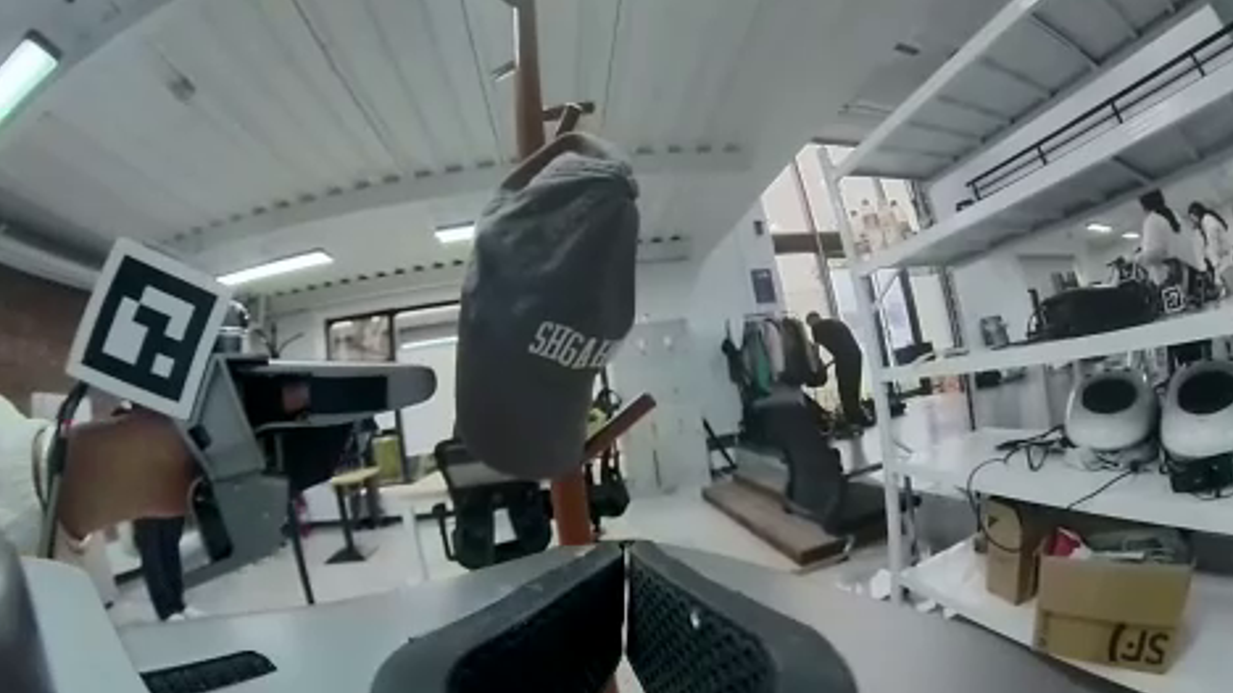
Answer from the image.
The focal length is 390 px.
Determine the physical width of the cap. about 12.0 cm
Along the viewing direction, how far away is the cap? about 24.8 cm
